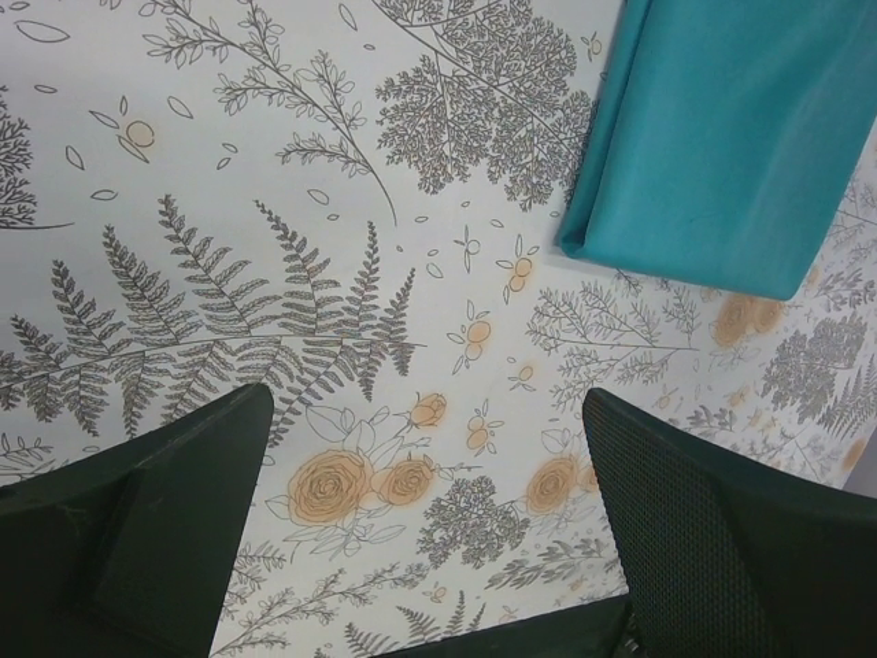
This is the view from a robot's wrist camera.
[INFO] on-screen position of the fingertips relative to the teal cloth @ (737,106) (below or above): below
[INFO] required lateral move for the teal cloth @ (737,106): right
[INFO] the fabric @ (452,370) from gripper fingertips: 0.105 m
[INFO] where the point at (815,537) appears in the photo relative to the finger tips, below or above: below
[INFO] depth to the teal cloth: 0.254 m
